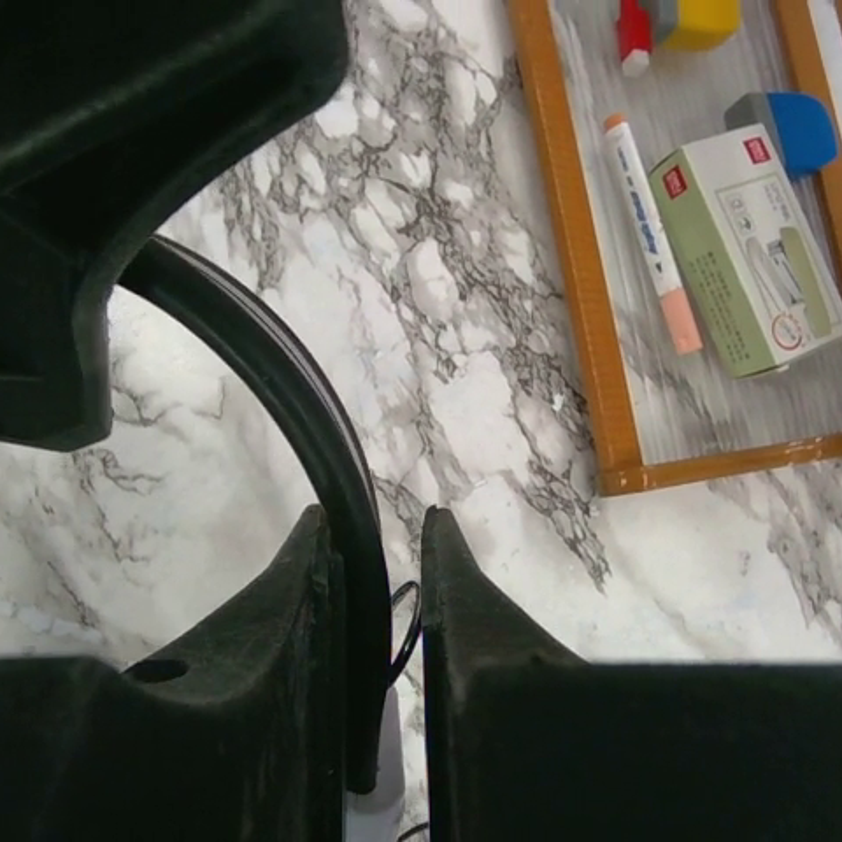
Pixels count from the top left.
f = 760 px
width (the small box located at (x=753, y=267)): 0.062 m.
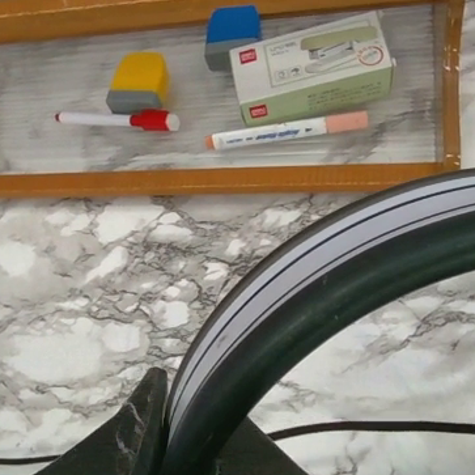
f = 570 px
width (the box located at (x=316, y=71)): 0.062 m.
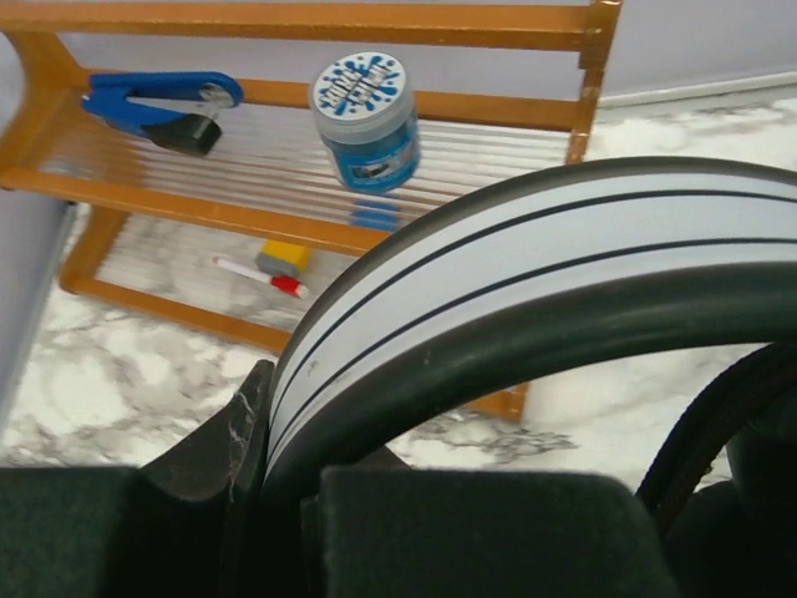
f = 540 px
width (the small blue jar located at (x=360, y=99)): 0.060 m.
